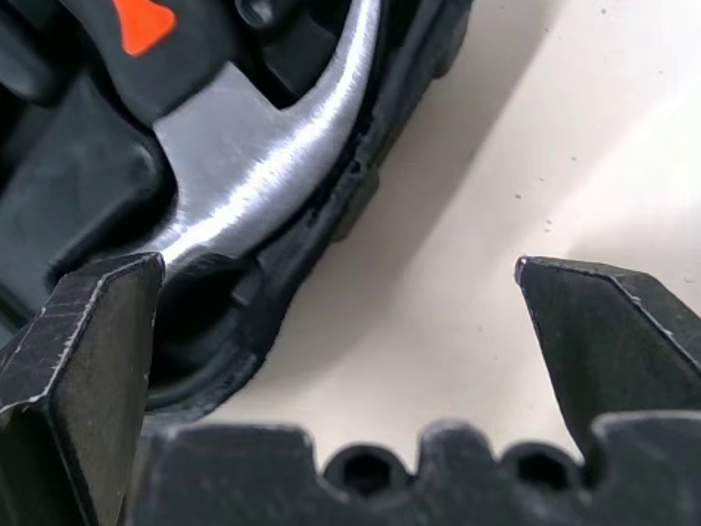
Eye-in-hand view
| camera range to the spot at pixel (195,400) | 12.0 centimetres. |
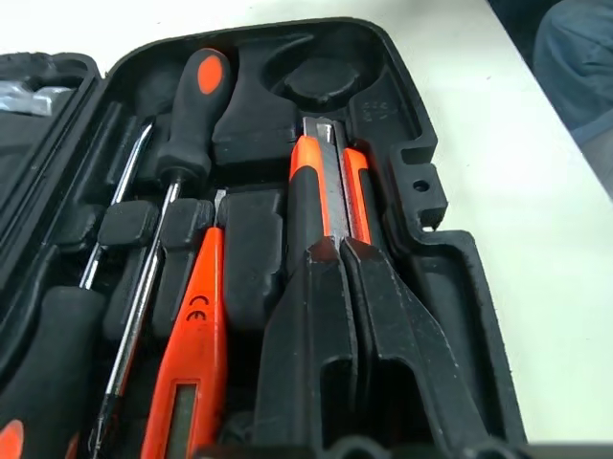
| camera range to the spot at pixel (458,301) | 9.6 centimetres. |
